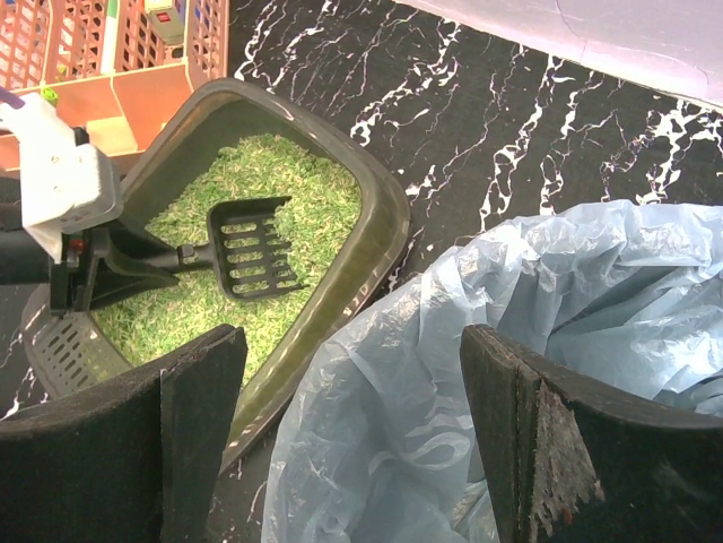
Looking at this photo, what's the depth of the spot at (294, 405)?
16.0 centimeters

Looking at this photo, what's the depth of the spot at (684, 308)?
16.2 centimeters

Looking at this photo, what's the depth of the spot at (243, 62)?
54.0 centimeters

Looking at this photo, what's the depth of the spot at (280, 144)?
49.2 centimeters

Looking at this photo, what's the depth of the spot at (450, 464)?
24.5 centimeters

Looking at this photo, what's the depth of the spot at (358, 402)?
16.9 centimeters

